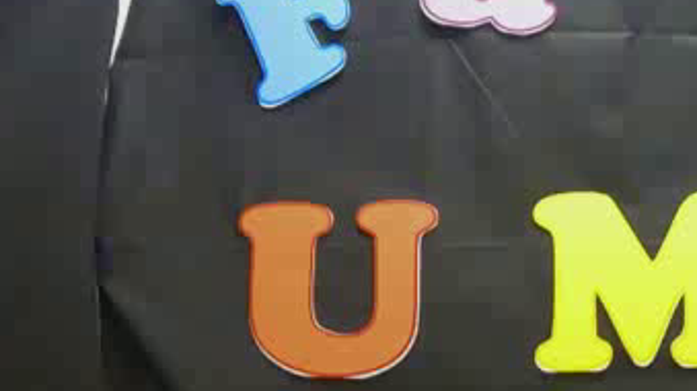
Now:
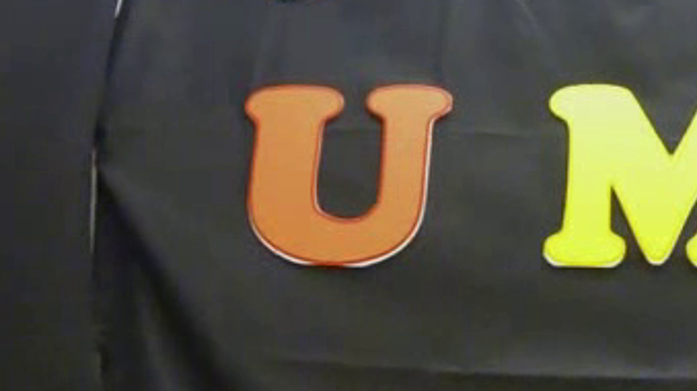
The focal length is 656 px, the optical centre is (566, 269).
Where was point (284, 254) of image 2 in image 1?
[288, 367]
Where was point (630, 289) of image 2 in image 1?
[618, 388]
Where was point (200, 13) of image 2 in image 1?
[185, 123]
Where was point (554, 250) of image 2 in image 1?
[544, 356]
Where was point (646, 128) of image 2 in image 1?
[627, 233]
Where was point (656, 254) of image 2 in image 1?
[642, 356]
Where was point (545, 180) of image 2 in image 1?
[532, 289]
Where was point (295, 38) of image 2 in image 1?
[281, 148]
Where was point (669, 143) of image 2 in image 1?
[650, 246]
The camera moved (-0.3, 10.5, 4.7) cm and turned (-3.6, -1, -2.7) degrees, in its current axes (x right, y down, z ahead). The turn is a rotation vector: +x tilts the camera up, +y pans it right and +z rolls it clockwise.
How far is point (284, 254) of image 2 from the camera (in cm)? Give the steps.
Same point in image 1: (288, 367)
Lens distortion: too large to triangulate
Estimated depth ≈ 84.8 cm
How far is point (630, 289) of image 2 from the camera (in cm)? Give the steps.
Same point in image 1: (618, 388)
Lens distortion: too large to triangulate
Estimated depth ≈ 85.6 cm
